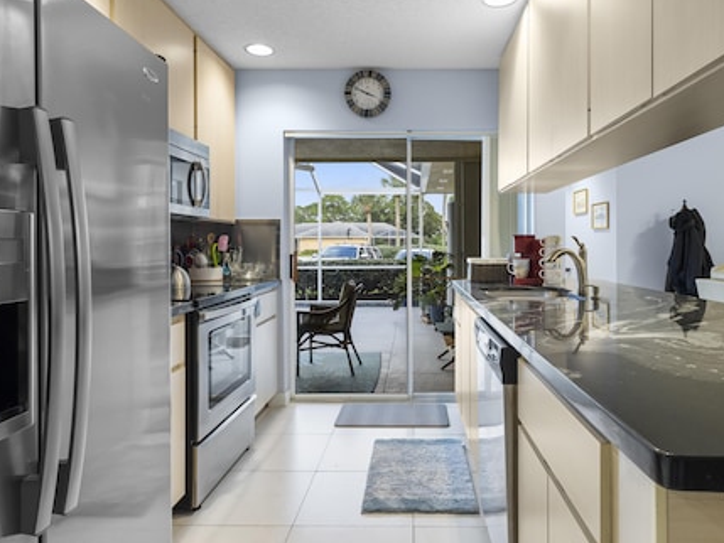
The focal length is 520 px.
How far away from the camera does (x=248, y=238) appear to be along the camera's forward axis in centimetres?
395

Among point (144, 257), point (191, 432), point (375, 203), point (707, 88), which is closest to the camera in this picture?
point (707, 88)

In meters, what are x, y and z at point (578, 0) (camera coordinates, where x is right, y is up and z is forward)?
(0.76, 0.96, 1.74)

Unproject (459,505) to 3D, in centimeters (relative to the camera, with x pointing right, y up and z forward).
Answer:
(45, -105, 239)

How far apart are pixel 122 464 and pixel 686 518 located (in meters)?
1.19

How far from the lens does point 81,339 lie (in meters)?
1.04

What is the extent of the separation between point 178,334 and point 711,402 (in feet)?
6.78

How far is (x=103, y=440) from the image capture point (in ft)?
4.06

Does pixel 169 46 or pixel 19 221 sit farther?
pixel 169 46

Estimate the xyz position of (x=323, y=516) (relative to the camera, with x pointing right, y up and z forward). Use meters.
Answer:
(-0.16, -1.06, 2.37)

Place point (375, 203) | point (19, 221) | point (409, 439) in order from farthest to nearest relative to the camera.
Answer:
point (375, 203) > point (409, 439) > point (19, 221)

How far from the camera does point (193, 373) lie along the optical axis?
2.44m

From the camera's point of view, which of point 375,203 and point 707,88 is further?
point 375,203

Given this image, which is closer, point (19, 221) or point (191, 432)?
point (19, 221)

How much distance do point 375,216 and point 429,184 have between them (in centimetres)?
54

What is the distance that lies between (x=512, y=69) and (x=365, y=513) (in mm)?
2510

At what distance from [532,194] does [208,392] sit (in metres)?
2.70

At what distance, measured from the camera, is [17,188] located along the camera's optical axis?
0.93 metres

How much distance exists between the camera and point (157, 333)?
4.91ft

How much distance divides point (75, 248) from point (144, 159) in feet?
1.37

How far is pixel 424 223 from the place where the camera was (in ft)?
13.5

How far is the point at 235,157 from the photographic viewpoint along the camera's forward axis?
388cm

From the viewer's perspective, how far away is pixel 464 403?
2.86 meters
